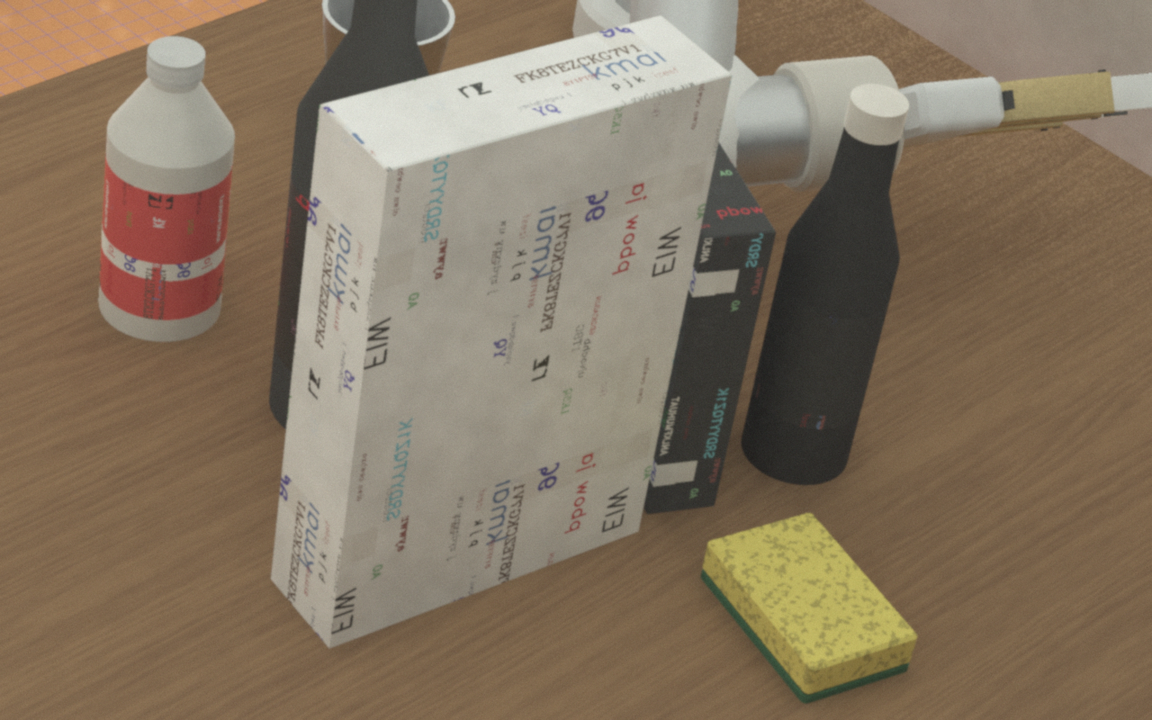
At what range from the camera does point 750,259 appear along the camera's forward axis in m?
1.45

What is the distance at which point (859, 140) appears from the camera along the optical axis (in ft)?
4.79

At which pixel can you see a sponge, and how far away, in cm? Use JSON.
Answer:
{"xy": [807, 607], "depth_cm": 145.9}

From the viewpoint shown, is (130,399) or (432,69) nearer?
(130,399)

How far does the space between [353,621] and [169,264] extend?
0.25 metres

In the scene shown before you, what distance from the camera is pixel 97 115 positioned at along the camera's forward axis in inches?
69.17

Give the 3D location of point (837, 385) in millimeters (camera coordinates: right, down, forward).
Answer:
(138, 14, 1534)

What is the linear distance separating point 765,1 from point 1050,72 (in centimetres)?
20.4

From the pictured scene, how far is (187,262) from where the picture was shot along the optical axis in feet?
5.14

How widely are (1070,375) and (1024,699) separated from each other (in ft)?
0.92

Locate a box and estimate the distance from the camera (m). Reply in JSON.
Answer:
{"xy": [489, 319], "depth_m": 1.349}

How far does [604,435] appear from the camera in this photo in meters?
1.46

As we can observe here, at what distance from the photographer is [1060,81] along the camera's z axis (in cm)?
167.4

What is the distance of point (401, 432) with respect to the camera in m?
1.36

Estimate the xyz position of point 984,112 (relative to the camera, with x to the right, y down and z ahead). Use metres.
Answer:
(0.231, -0.140, 1.640)

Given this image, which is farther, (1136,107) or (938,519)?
(1136,107)

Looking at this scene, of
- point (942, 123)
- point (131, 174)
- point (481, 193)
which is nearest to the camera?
point (481, 193)

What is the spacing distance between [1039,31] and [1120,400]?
40.1 centimetres

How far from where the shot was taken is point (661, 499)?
1.53 metres
